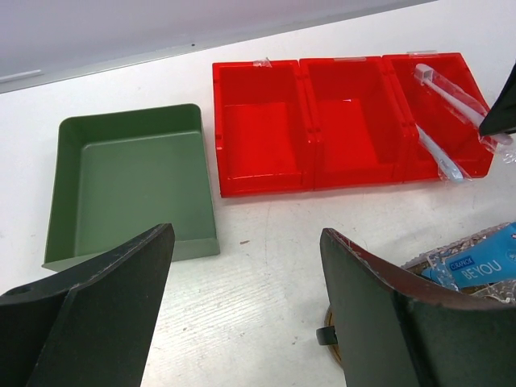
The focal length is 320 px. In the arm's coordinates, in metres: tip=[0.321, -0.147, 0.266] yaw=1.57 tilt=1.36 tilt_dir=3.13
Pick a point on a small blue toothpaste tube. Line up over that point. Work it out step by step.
Small blue toothpaste tube: pixel (486, 264)
Spot straight below the gripper: (244, 309)
Offset right in the image ≈ 0.204 m
Offset up in the image ≈ 0.020 m
Image right, in the arm's axes = (cos(yaw), sin(yaw)) = (cos(1.57), sin(1.57)) = (0.001, 1.000)
Image up, in the arm's axes = (-sin(yaw), cos(yaw)) = (-1.000, 0.001)
Move = offset right * image right + offset up * image up = 0.204 * (0.001, 1.000) + 0.020 * (-1.000, 0.001) = (-0.020, 0.204) m
Goal = tip + move = (0.321, -0.147) + (-0.020, 0.204) = (0.301, 0.057) m
Length of the move = sqrt((-0.020)^2 + 0.204^2) = 0.205 m
Lined up before moving (within 0.02 m)? 0.205 >= 0.02, so no
